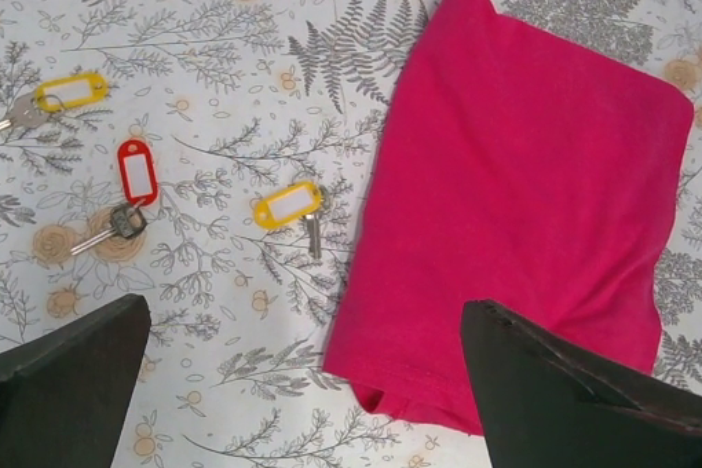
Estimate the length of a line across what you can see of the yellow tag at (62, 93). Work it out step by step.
Physical span: about 4.9 cm
Opposite edges: (36, 100), (107, 83)
Span in the image = sqrt((107 - 36)^2 + (100 - 83)^2) = 73 px
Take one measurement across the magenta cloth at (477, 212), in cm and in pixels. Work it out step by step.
Physical span: about 21.1 cm
Opposite edges: (371, 184), (656, 259)
Span in the image = sqrt((656 - 371)^2 + (259 - 184)^2) = 295 px
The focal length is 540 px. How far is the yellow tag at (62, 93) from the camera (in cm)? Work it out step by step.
Depth = focal length * physical span / span in the image = 540 * 4.9 / 73 = 36.2 cm
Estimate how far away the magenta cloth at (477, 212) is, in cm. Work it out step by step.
Depth = focal length * physical span / span in the image = 540 * 21.1 / 295 = 38.6 cm
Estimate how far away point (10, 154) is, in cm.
36.1
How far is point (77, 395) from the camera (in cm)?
10.6
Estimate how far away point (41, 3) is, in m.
0.384
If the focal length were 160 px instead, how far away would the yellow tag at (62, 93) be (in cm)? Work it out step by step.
Depth = focal length * physical span / span in the image = 160 * 4.9 / 73 = 10.7 cm
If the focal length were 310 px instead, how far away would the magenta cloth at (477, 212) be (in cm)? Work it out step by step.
Depth = focal length * physical span / span in the image = 310 * 21.1 / 295 = 22.2 cm
